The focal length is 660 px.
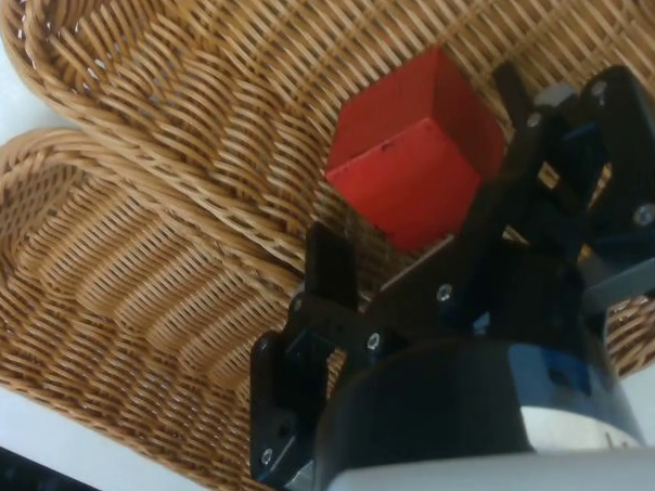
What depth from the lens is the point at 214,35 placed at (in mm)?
268

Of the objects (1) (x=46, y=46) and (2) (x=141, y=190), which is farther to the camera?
(2) (x=141, y=190)

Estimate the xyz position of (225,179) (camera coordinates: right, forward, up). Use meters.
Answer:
(-0.040, 0.261, 0.026)

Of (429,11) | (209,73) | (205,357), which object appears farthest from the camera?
(205,357)

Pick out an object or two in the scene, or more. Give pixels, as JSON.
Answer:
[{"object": "cube", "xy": [416, 154]}]

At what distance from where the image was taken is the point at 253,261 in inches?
11.07

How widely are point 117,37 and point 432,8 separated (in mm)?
118

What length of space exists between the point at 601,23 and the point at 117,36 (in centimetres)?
18.0

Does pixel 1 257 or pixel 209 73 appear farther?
pixel 1 257

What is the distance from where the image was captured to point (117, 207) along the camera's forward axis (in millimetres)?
346

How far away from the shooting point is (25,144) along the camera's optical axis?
10.07 inches

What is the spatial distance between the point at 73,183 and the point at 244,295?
0.357 feet

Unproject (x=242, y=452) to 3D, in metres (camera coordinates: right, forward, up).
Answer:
(-0.058, 0.449, -0.141)

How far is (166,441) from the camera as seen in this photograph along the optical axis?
0.421 m

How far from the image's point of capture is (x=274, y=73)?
276 mm

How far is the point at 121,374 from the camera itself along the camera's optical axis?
1.355ft

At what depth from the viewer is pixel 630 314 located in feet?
0.999
